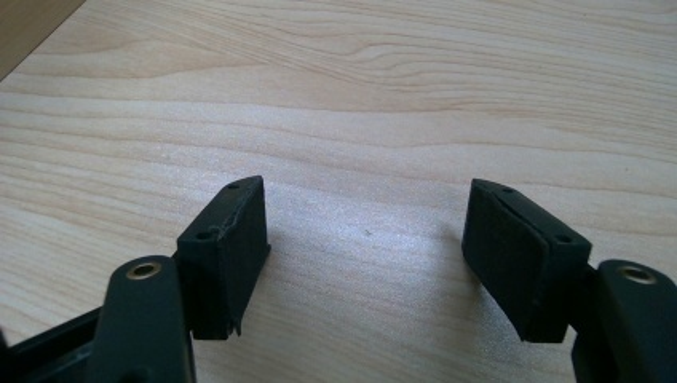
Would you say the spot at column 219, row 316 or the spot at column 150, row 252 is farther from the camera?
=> the spot at column 150, row 252
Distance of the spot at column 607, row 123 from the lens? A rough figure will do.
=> about 132 millimetres
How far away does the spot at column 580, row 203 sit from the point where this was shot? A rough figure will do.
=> about 114 millimetres
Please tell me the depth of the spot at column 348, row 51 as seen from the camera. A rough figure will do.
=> about 149 millimetres
